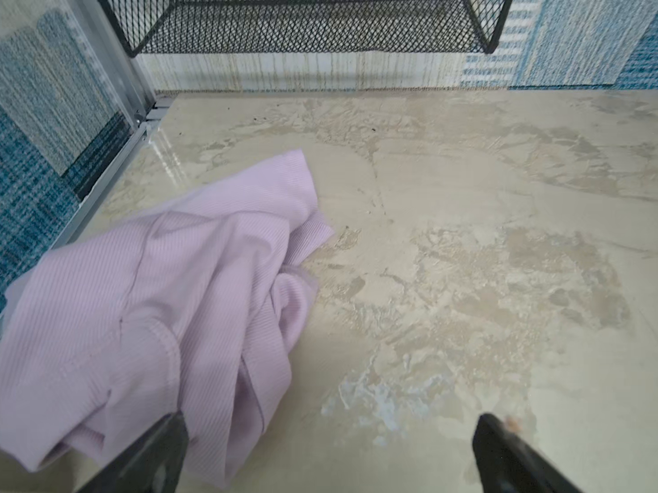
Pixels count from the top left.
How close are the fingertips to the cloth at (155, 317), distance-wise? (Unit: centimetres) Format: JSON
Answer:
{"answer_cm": 8.9}
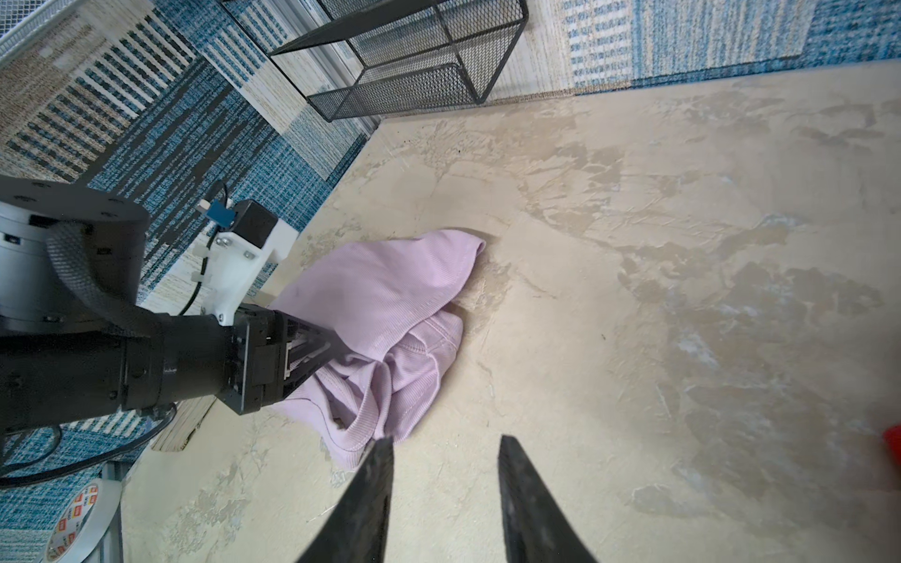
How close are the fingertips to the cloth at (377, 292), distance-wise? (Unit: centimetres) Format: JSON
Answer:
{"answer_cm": 24.5}
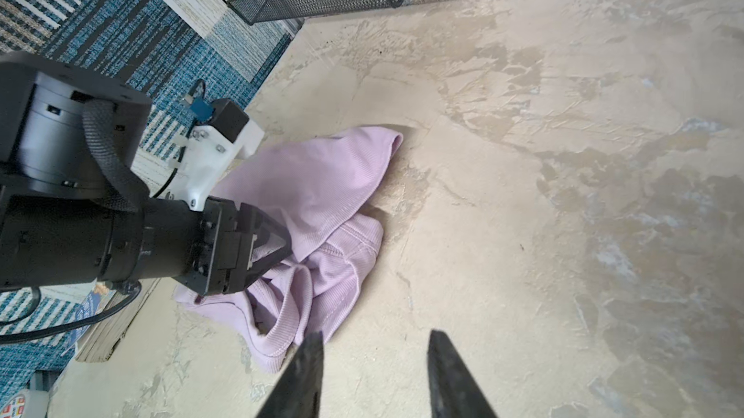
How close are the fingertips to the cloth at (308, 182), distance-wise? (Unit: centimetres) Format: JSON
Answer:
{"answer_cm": 26.3}
